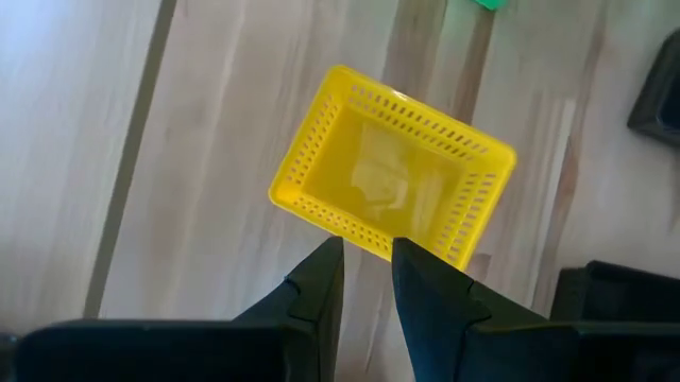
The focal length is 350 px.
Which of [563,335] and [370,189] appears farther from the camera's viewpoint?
[370,189]

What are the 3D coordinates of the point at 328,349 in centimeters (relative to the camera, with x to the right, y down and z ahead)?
(-0.3, 2.9, 6.4)

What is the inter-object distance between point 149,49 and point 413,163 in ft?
0.861

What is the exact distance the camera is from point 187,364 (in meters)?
0.035

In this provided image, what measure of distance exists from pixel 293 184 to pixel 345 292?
10.7 centimetres

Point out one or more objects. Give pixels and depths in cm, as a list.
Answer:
- yellow basket (387, 175): 30.7 cm

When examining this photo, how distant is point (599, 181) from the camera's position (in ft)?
1.005

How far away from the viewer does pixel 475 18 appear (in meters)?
0.311

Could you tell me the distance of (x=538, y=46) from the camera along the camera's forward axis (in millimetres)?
310

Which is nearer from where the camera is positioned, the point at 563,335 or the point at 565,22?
the point at 563,335

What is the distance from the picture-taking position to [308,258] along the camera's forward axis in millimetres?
87

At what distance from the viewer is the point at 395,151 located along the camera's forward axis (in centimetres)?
30.8

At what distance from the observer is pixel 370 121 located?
1.012 feet

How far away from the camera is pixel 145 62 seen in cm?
31.1

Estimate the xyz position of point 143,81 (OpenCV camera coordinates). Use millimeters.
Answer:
(-181, -103, 311)

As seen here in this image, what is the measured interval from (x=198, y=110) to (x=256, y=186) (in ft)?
0.286
